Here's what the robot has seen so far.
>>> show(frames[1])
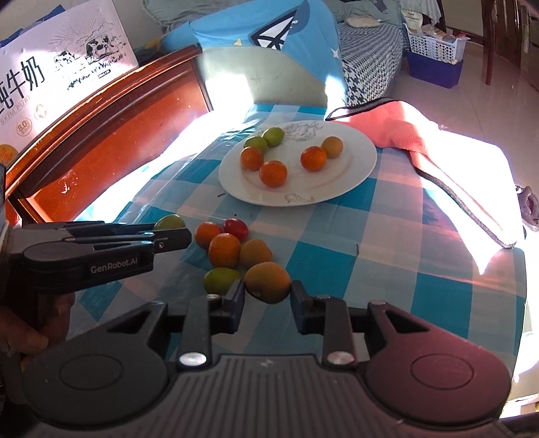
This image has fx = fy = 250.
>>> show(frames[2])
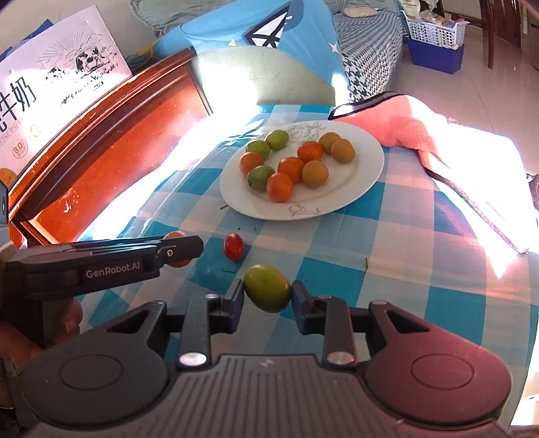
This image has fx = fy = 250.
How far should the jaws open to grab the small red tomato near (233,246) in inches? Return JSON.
{"estimate_in": 0.9}
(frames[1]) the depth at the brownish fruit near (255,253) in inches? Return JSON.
{"estimate_in": 8.4}
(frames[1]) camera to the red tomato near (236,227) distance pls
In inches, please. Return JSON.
{"estimate_in": 9.6}
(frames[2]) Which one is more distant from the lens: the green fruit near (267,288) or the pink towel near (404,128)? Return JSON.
{"estimate": "pink towel"}
